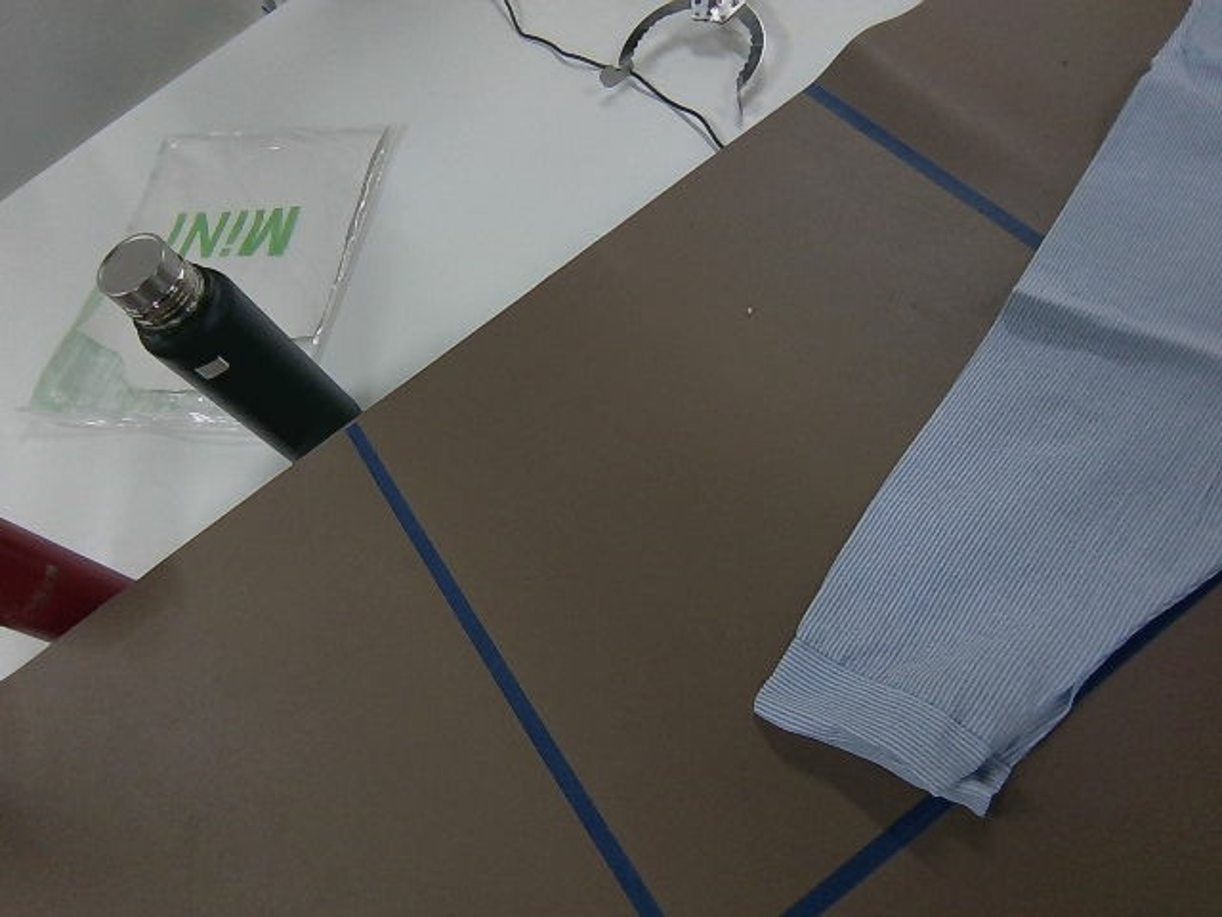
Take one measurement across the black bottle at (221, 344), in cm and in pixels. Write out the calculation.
Real size ≈ 6.5 cm
Edge pixels: (187, 381), (256, 309)
Size in the image = √((256 - 187)² + (381 - 309)²) = 100 px
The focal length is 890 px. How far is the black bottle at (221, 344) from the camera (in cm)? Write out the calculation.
Depth = focal length × real size / size in the image = 890 × 6.5 / 100 = 57.9 cm
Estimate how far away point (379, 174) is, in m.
0.874
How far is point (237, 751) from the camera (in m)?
0.518
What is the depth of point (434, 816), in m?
0.470
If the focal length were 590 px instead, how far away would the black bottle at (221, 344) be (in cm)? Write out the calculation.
Depth = focal length × real size / size in the image = 590 × 6.5 / 100 = 38.4 cm
